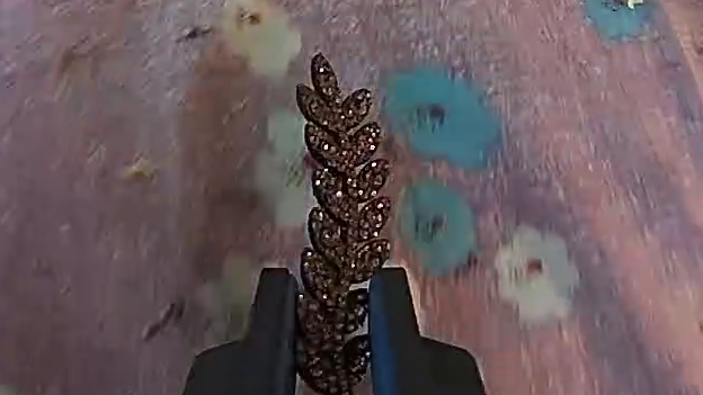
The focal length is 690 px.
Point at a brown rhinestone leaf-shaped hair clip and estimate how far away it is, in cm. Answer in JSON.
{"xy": [340, 192], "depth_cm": 13.6}
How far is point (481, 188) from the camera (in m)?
0.147
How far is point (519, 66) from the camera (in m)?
0.162
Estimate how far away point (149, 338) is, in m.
0.124
